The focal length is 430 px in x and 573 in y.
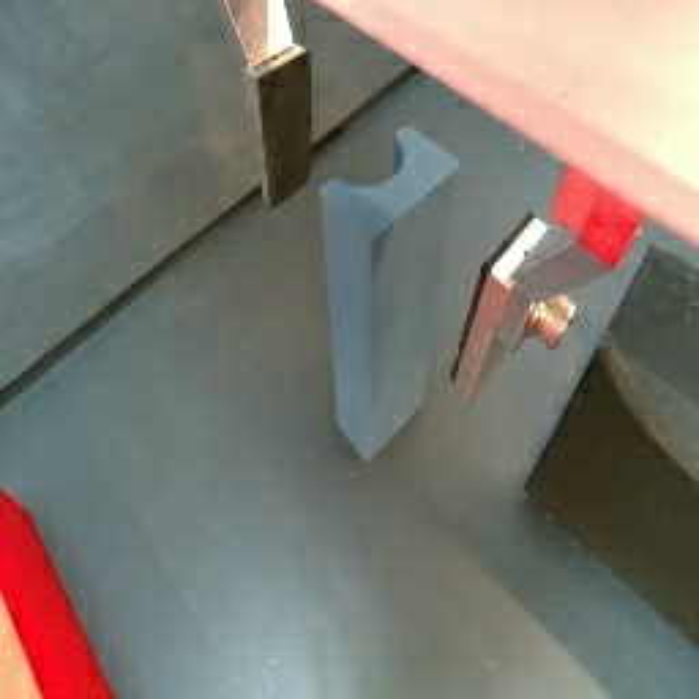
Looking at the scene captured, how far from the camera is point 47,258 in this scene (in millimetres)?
222

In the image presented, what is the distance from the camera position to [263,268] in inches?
10.09

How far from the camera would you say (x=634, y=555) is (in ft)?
0.508

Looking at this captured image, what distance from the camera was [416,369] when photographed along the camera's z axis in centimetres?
18.3

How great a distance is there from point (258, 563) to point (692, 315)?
0.689 ft

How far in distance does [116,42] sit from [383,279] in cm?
20.9

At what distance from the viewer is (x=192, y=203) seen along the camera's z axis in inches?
10.22

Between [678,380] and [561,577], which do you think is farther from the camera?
[678,380]

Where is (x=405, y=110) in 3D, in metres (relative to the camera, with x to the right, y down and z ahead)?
(0.050, -0.141, 0.331)

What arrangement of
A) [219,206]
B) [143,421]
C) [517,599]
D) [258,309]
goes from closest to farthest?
[517,599], [143,421], [258,309], [219,206]

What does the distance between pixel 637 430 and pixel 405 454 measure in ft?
0.302

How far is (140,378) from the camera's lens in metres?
0.222

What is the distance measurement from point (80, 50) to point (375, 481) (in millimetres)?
231

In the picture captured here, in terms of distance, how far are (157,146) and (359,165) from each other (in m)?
0.132

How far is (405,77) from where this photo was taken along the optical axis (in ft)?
1.142

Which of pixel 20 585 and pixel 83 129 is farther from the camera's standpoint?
pixel 83 129

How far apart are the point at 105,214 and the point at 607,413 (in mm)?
249

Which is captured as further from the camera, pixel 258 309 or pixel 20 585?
pixel 258 309

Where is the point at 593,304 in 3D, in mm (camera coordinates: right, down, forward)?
(139, -20, 233)

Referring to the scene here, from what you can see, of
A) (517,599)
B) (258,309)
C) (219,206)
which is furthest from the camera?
(219,206)

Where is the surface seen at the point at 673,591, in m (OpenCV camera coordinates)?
(0.117, 0.063, 0.150)

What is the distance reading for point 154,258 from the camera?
0.817 ft

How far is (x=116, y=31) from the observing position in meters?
0.237
